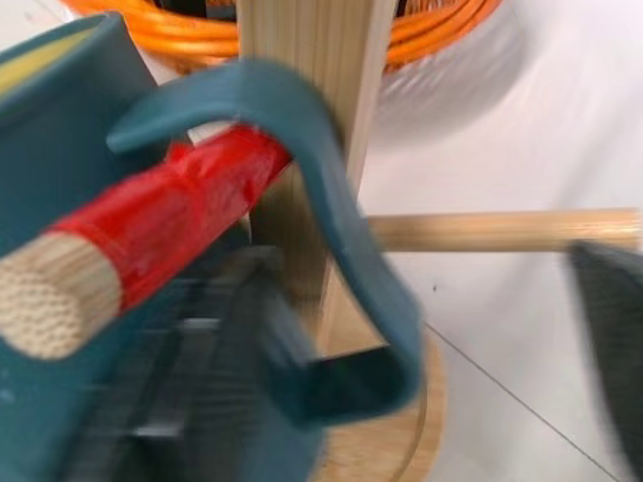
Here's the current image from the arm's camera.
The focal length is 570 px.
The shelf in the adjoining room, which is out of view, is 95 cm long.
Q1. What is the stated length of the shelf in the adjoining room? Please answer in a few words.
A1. 95 cm

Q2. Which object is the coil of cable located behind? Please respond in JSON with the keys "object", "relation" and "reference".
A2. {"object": "coil of cable", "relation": "behind", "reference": "wooden post"}

Q3. Tell which is farther away: the spot at (520,187) or the red-tipped peg at (181,203).
A3. the spot at (520,187)

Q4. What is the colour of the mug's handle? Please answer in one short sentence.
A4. The handle of the mug is dark teal.

Q5. depth from camera for the spot at (351,230)
Answer in centimetres.
A5. 9.4 centimeters

Q6. What's the 3D distance the red-tipped peg at (181,203) to the spot at (28,0), in centimetres?
A6. 32.8 centimeters

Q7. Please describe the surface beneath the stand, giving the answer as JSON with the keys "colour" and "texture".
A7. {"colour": "white", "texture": "smooth"}

